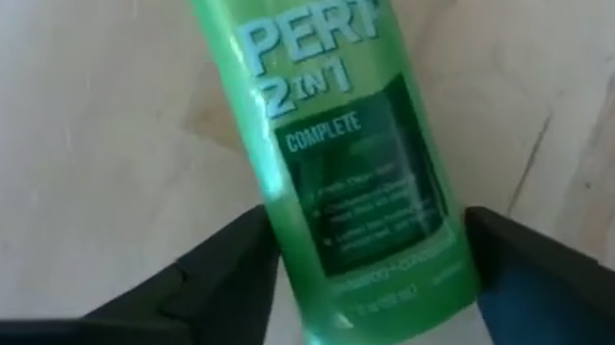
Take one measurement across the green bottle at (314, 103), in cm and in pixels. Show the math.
Physical size ≈ 3.1 cm
Endpoints: (238, 128), (411, 73)
Apparent size = √((411 - 238)² + (128 - 73)²) = 182 px
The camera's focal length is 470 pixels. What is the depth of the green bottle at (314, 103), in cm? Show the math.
Distance from the camera = focal length · physical size / apparent size = 470 · 3.1 / 182 = 8.0 cm
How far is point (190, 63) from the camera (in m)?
0.10
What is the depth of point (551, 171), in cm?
10.2
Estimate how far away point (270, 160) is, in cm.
7.8
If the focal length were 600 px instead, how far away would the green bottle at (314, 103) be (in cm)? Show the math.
Distance from the camera = focal length · physical size / apparent size = 600 · 3.1 / 182 = 10.2 cm
